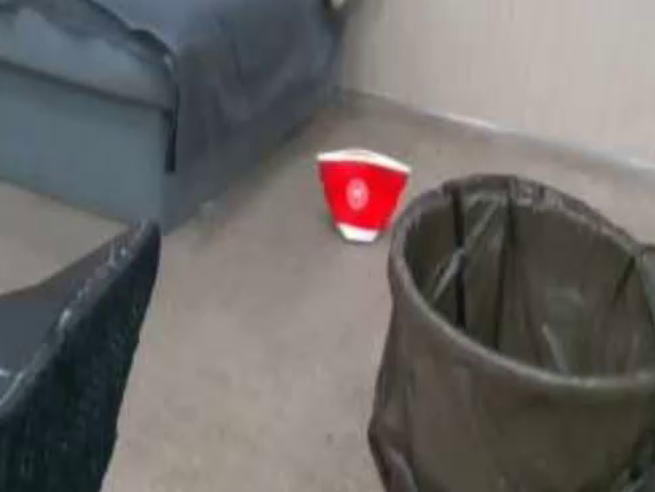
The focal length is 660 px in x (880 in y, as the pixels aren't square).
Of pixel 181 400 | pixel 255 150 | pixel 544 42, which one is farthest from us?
pixel 544 42

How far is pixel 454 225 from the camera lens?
0.643 m

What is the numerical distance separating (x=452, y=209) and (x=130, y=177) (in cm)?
59.3

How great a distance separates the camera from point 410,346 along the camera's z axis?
510 millimetres

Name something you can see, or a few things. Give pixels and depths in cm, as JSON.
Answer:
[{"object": "red paper bowl", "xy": [362, 192], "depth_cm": 111.0}]

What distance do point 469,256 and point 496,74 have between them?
0.981 m

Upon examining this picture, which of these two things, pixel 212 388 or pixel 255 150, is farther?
pixel 255 150

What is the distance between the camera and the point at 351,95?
1.664 metres

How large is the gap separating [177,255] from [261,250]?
13.2 centimetres

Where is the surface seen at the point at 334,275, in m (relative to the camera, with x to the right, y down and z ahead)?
(0.012, 0.035, 1.031)

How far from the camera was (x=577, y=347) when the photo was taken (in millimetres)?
636

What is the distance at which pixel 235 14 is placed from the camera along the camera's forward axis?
1066 millimetres

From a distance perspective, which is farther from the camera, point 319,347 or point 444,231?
point 319,347

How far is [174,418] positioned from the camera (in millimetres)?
760

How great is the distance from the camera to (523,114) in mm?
1557

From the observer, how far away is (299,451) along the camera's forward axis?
75.2cm

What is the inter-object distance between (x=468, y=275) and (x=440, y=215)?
0.222 feet

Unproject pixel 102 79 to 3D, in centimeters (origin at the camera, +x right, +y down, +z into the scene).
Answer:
(-33.1, -18.4, 99.2)
